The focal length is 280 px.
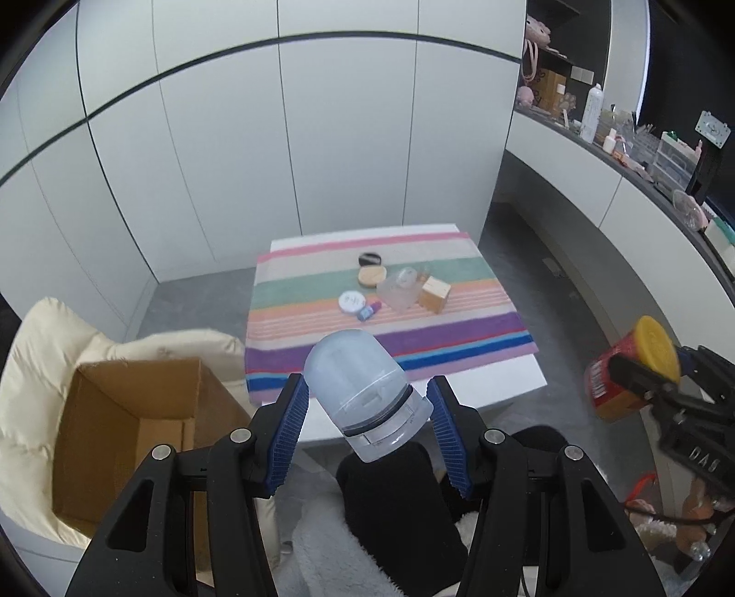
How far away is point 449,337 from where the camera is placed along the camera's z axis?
0.545 meters

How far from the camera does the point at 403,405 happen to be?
0.109 metres

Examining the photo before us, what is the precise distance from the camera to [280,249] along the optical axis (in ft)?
2.354

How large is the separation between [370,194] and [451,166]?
1.219 feet

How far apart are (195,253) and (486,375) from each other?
1350 mm

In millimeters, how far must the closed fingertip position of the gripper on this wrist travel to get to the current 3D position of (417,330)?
437

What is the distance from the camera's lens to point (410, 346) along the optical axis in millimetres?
531

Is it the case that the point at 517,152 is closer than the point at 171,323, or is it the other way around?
the point at 517,152

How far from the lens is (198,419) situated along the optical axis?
0.269 metres

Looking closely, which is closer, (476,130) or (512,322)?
(512,322)

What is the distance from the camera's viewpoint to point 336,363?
0.115m

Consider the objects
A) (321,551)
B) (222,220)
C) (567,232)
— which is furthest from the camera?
(567,232)

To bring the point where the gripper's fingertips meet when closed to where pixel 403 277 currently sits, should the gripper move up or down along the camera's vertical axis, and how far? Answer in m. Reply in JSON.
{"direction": "up", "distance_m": 0.106}

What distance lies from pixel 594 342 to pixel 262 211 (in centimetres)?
167.3

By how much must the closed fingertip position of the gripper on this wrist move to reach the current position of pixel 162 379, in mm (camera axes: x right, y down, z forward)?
(-302, 68, 204)

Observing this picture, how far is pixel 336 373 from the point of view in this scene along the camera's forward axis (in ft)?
0.370

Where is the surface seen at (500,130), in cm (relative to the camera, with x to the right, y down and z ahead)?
(56.7, -75.5, 90.4)

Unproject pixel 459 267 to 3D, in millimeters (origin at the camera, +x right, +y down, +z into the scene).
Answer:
(237, -110, 678)

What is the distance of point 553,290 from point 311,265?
127.4 centimetres

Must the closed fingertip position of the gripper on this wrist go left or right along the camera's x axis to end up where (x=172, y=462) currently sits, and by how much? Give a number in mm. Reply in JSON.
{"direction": "left", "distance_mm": 54}

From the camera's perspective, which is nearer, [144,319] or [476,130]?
[476,130]

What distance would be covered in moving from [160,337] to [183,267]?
1.014 metres

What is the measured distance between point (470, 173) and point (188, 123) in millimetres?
1179

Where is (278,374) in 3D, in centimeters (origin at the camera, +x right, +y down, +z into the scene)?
(-15.8, 11.5, 48.7)

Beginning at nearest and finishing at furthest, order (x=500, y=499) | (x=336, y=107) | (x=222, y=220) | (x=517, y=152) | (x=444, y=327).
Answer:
(x=500, y=499), (x=444, y=327), (x=336, y=107), (x=517, y=152), (x=222, y=220)

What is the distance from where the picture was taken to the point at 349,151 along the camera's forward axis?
959 millimetres

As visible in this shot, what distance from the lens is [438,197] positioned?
1162 mm
